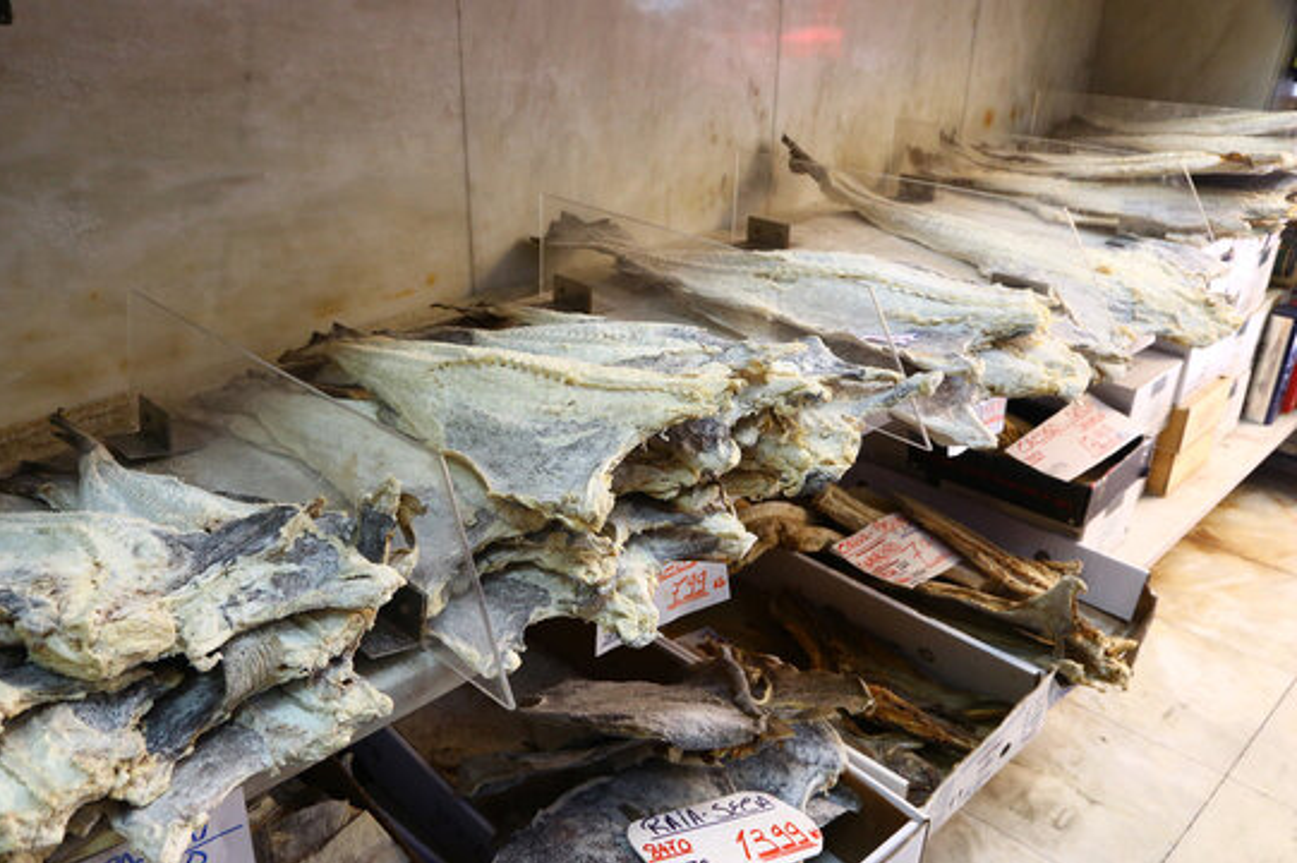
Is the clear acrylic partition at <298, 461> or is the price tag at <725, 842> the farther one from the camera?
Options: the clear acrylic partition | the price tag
the price tag
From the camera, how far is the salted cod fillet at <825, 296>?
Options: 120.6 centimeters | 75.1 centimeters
120.6 centimeters
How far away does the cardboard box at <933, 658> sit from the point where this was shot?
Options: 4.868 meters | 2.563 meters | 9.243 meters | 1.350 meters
1.350 meters
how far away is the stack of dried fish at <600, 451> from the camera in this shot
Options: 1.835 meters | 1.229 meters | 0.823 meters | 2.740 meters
0.823 meters
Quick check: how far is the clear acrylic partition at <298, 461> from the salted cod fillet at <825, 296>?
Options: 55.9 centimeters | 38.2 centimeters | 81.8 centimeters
55.9 centimeters
